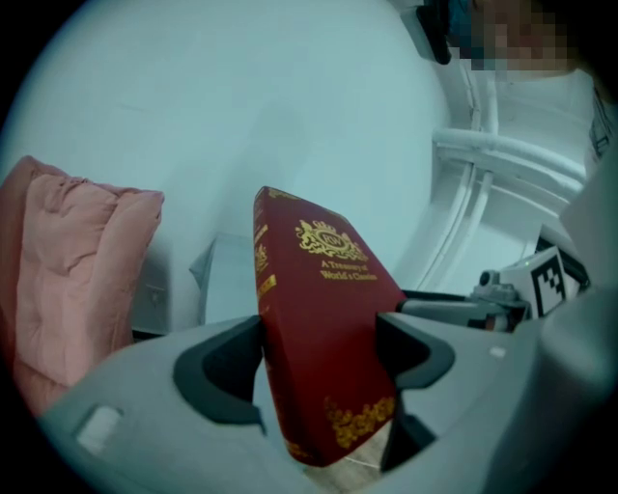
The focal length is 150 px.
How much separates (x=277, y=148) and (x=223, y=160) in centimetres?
20.6

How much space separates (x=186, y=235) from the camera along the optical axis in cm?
45.1

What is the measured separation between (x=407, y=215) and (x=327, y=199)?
957 millimetres

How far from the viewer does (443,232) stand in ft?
3.58

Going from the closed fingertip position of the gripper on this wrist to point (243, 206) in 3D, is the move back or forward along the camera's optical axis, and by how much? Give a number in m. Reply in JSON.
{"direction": "forward", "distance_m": 0.418}

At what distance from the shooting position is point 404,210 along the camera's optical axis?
1.13m

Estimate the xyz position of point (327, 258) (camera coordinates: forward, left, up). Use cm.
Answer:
(13.3, -1.5, -1.1)

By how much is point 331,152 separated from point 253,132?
0.35m

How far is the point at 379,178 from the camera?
819mm

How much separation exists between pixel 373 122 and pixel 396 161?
336 millimetres

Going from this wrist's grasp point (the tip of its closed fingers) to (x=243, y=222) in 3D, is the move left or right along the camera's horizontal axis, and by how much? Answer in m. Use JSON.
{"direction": "left", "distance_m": 0.281}

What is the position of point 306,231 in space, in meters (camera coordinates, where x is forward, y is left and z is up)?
(0.145, 0.005, 0.015)

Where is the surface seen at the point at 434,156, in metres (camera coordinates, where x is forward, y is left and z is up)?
(1.063, -1.227, 0.895)

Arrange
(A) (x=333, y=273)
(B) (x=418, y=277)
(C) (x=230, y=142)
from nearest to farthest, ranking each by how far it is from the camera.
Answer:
1. (A) (x=333, y=273)
2. (C) (x=230, y=142)
3. (B) (x=418, y=277)

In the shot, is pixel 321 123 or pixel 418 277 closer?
pixel 321 123

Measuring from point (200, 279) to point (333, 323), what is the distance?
2.222ft

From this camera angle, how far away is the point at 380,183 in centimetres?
84.5

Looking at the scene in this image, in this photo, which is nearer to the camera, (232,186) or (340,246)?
(340,246)

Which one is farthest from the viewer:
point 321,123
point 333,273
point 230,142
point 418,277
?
point 418,277

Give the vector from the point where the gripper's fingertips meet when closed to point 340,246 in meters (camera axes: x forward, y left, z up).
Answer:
(0.040, -0.022, 0.053)

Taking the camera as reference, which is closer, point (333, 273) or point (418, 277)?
point (333, 273)

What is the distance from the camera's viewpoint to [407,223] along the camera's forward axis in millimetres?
1249

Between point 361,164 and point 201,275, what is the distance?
3.148ft

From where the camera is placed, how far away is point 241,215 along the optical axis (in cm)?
53.7

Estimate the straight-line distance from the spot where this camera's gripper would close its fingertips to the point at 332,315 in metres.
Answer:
0.01

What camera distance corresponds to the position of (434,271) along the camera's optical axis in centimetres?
115.2

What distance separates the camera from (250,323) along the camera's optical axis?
8.1 cm
